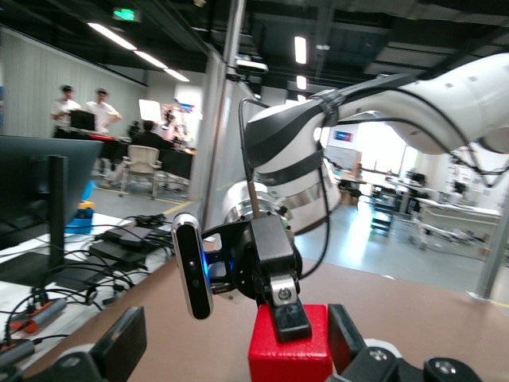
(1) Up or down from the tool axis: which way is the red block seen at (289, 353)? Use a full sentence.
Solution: To aim directly at the red block seen at (289, 353), the end effector must shift, in its own frame, down.
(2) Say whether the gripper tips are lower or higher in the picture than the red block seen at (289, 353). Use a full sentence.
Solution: The gripper tips are higher in the picture.
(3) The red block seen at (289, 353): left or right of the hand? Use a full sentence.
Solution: With the gripper as reference, the red block seen at (289, 353) sits to the right.
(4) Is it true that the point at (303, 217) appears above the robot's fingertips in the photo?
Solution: Yes.
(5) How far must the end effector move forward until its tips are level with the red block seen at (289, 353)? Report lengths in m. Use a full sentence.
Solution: In the gripper's forward direction, the gap from the tips to the red block seen at (289, 353) measures 0.035 meters.
